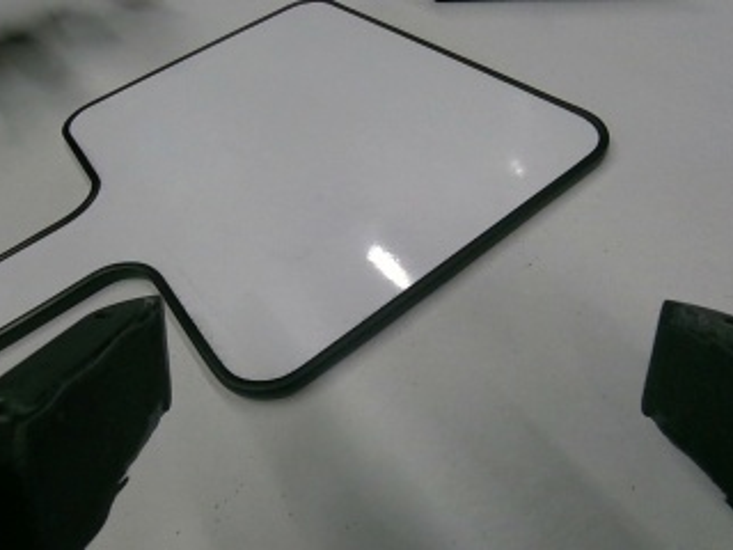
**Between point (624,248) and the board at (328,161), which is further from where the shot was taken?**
the board at (328,161)

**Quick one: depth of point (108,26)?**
318 millimeters

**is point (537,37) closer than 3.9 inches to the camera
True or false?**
false

